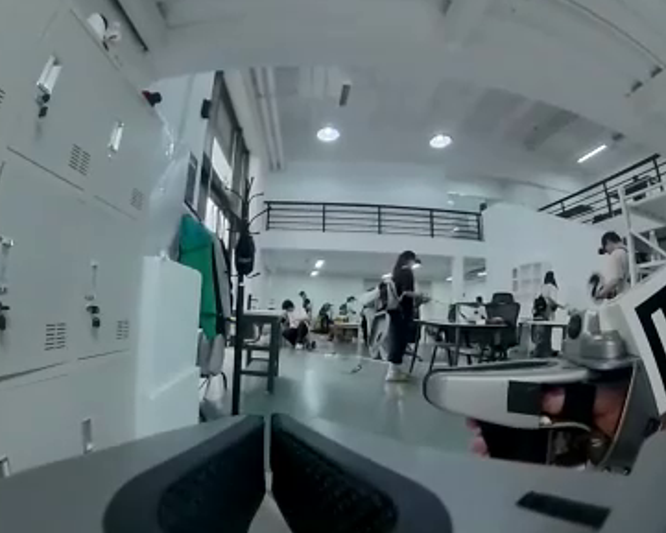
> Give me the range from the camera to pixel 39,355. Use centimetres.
37.8cm
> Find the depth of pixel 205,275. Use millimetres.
1724mm
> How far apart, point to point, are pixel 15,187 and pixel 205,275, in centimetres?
144.7cm
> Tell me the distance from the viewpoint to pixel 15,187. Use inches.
12.4in
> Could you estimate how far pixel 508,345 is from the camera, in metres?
4.062m
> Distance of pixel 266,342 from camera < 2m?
nope
